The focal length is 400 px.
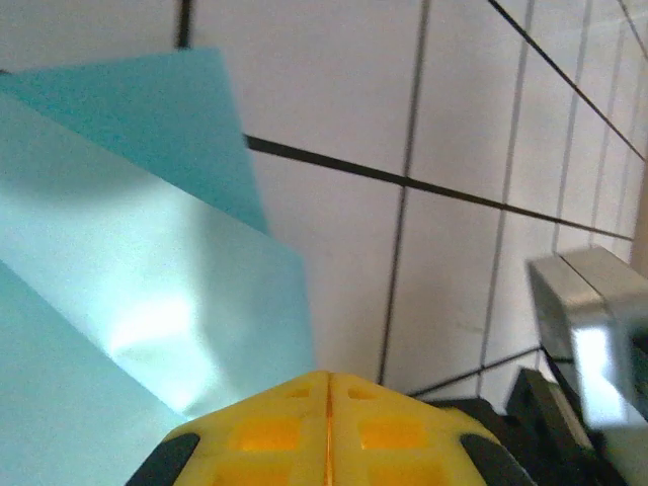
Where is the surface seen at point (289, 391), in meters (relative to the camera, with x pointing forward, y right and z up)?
(0.080, -0.007, -0.029)

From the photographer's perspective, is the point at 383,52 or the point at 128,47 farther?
the point at 383,52

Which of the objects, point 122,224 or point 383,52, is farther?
point 383,52

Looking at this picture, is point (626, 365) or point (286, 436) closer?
point (286, 436)

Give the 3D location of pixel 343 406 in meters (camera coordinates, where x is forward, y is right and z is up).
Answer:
(0.073, 0.004, -0.029)

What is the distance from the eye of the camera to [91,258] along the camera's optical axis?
0.300 ft

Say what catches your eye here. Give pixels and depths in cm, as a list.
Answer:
- paper plane (122,254): 9.5 cm

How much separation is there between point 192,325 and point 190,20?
8.0 centimetres

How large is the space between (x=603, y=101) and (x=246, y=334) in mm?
389

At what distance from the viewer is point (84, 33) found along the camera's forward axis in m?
0.087

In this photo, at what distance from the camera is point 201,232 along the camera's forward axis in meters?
0.109

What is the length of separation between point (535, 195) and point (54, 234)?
0.275 meters

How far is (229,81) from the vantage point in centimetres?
11.1

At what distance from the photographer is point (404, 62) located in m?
0.161

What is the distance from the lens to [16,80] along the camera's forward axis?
3.15 inches

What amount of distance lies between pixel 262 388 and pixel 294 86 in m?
0.097

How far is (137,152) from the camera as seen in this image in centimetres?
9.7

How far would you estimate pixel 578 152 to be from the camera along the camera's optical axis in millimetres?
322
